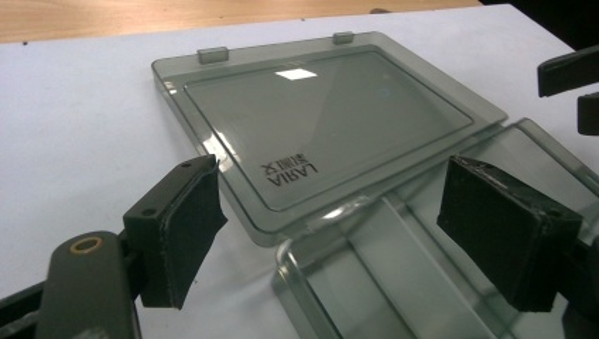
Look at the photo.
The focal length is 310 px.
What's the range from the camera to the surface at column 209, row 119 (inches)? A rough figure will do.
7 inches
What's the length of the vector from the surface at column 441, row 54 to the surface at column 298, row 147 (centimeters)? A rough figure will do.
22 centimeters
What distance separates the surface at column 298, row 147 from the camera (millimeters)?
191 millimeters
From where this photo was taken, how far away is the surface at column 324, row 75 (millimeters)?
240 millimeters
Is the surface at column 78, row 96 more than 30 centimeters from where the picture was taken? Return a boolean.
false
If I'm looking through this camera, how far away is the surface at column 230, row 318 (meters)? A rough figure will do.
0.13 meters
